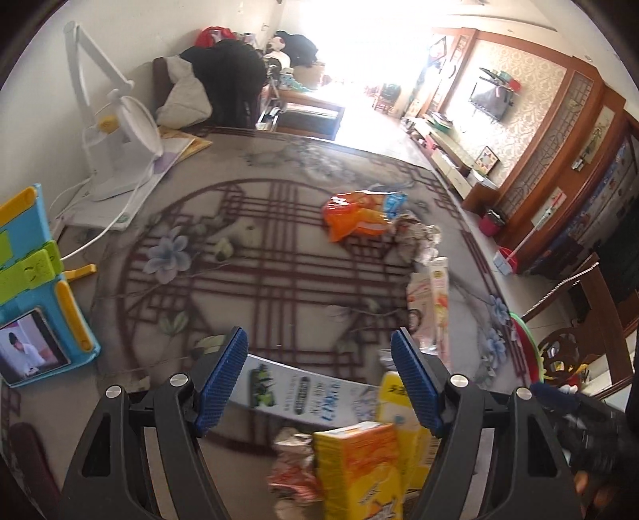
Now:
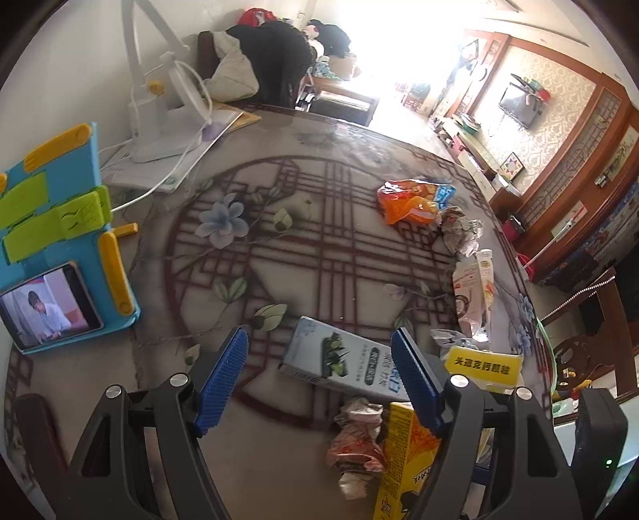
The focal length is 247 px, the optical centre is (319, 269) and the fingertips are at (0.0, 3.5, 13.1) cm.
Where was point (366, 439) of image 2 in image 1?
[299, 468]
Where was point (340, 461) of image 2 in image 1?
[277, 488]
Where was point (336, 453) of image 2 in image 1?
[271, 482]
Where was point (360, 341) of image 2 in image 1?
[290, 371]
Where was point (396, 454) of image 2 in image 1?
[334, 481]
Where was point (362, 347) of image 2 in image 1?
[291, 376]
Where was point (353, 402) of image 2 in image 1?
[281, 432]
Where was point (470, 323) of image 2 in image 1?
[421, 340]
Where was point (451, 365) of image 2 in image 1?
[385, 392]
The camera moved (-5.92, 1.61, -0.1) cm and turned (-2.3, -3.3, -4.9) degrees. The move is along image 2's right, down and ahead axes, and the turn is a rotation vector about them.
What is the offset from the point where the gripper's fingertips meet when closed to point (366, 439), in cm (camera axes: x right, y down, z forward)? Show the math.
Match in image 1: (299, 468)
Lens distortion: too large to triangulate
Depth by eye ≈ 16.0 cm
Right of the camera ≈ 3.7 cm
Down from the camera ≈ 13.5 cm
From the fingertips = (right, down, depth) - fingertips = (3.7, 13.5, 16.0) - (0.0, 3.5, 13.1) = (3.7, 10.0, 2.9) cm
Would the fingertips close on that exact spot? no
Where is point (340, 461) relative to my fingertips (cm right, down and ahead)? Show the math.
Match in image 1: (277, 488)
Lens distortion: too large to triangulate
Depth by eye ≈ 15.3 cm
Right of the camera ≈ 1.7 cm
Down from the camera ≈ 15.4 cm
From the fingertips = (right, down, depth) - fingertips = (1.7, 15.4, 15.3) - (0.0, 3.5, 13.1) = (1.7, 11.9, 2.2) cm
Would the fingertips close on that exact spot? no
